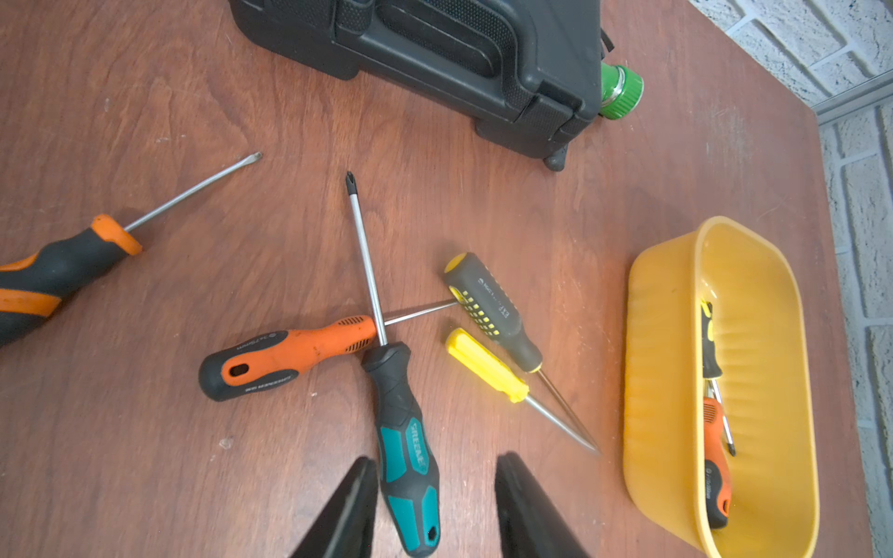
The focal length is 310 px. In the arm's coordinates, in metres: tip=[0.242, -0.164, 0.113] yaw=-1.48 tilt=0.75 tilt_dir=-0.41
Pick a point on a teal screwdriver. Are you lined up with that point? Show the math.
Teal screwdriver: pixel (410, 475)
Spot straight below the gripper: (375, 412)
Error right in the picture ~ 0.016 m
Error up in the picture ~ -0.029 m
Picture right, in the arm's axes = (cos(yaw), sin(yaw)) = (cos(-1.48), sin(-1.48)) = (0.091, -0.996)
Picture up, in the arm's axes = (-sin(yaw), cos(yaw)) = (0.996, 0.091)
Move = error right * picture right + error up * picture up = 0.016 * (0.091, -0.996) + (-0.029) * (0.996, 0.091) = (-0.027, -0.019) m
New position = tip + move = (0.242, -0.164) + (-0.027, -0.019) = (0.215, -0.183) m
Distance to move = sqrt((-0.027)**2 + (-0.019)**2) = 0.033 m
Lined up (within 0.02 m)? 0.033 >= 0.02, so no
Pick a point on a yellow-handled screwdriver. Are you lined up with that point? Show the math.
Yellow-handled screwdriver: pixel (463, 345)
Spot straight below the gripper: (375, 412)
Error right in the picture ~ 0.056 m
Error up in the picture ~ 0.034 m
Picture right, in the arm's axes = (cos(yaw), sin(yaw)) = (cos(-1.48), sin(-1.48)) = (0.091, -0.996)
Picture up, in the arm's axes = (-sin(yaw), cos(yaw)) = (0.996, 0.091)
Move = error right * picture right + error up * picture up = 0.056 * (0.091, -0.996) + 0.034 * (0.996, 0.091) = (0.039, -0.053) m
New position = tip + move = (0.242, -0.164) + (0.039, -0.053) = (0.281, -0.217) m
Distance to move = sqrt(0.039**2 + (-0.053)**2) = 0.066 m
Lined up (within 0.02 m)? 0.066 >= 0.02, so no
